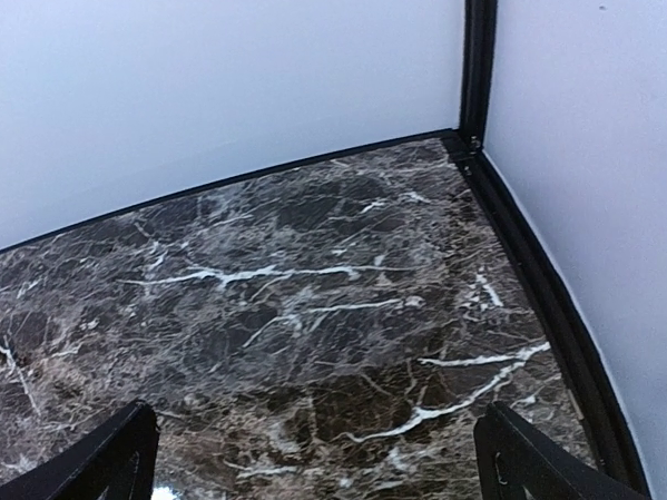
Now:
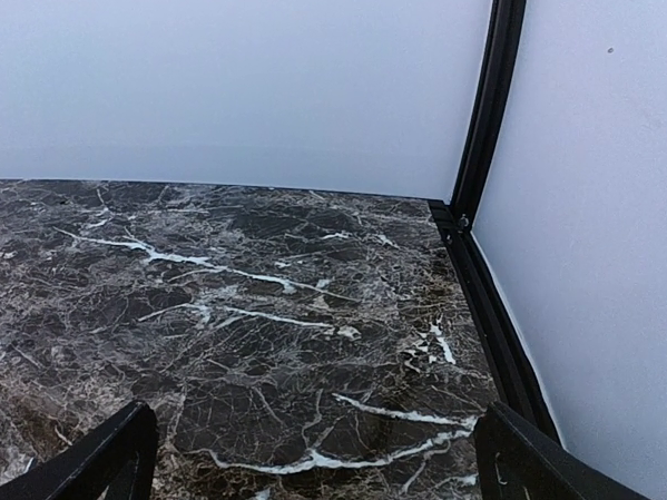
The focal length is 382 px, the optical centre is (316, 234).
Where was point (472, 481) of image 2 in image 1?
[532, 400]
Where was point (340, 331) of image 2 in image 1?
[407, 302]
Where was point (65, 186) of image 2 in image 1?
[102, 230]
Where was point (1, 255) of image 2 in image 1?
[85, 327]
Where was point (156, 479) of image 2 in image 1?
[317, 468]
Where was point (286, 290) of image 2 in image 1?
[352, 276]
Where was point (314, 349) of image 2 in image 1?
[392, 325]
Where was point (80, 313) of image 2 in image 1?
[191, 357]
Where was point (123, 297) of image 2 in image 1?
[219, 330]
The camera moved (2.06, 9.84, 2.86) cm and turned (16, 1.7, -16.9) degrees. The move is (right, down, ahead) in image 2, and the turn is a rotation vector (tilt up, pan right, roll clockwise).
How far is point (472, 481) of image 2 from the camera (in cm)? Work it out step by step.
In image 1: (532, 400)
Lens distortion: too large to triangulate
Depth by eye ≈ 17.7 cm
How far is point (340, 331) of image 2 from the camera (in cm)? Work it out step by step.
In image 1: (407, 302)
Lens distortion: small
Corrected for the turn = (407, 302) rotated by (-16, -1.7, 16.9) degrees = (361, 444)
Shift in y = 444 - 331 = 113 px
Pixels from centre = 444 - 234 = 210 px
Depth = (focal length × move down - pixels from centre × move ahead) / shift = (382 × 9.84 - 210 × 2.86) / 113 = (3758.88 - 600.6) / 113 = 3158.28 / 113 = 27.9 cm
